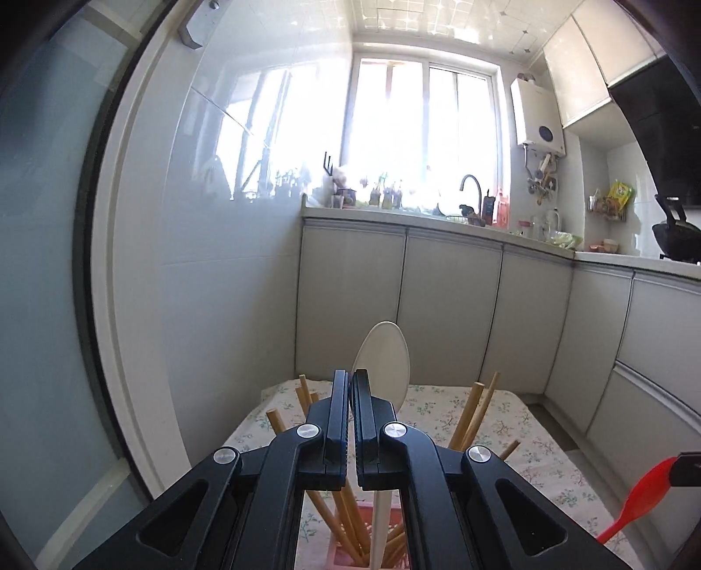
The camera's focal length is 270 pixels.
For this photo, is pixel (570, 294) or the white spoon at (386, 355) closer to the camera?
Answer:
Looks like the white spoon at (386, 355).
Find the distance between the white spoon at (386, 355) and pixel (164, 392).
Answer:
Best guess: 0.225 meters.
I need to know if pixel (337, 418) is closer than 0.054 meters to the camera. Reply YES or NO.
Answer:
NO.
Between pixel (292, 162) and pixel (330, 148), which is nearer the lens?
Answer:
Pixel (292, 162) is nearer.
